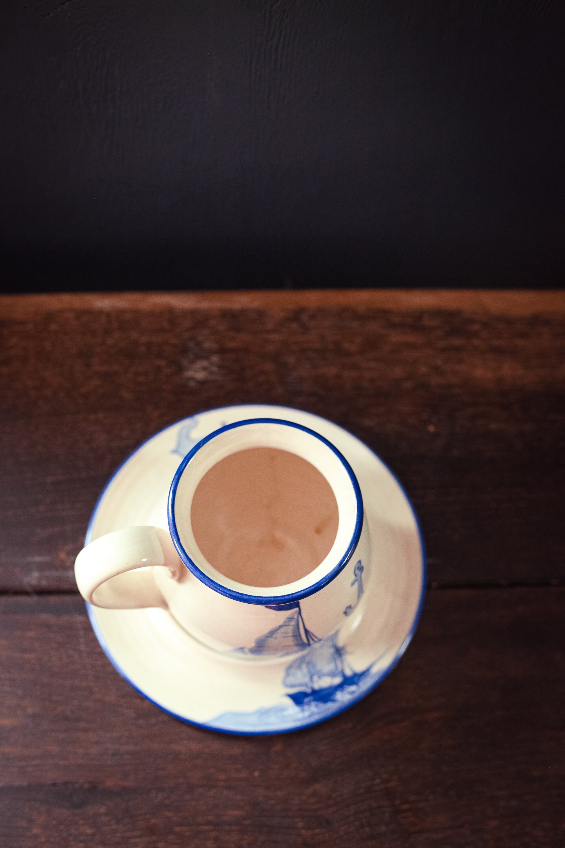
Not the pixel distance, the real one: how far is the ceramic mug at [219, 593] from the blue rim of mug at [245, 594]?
12 mm
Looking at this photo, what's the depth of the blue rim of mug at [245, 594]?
305 mm
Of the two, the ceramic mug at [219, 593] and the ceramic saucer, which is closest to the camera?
the ceramic mug
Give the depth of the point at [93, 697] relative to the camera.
396 mm
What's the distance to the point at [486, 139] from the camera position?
432 mm
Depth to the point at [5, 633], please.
409 mm
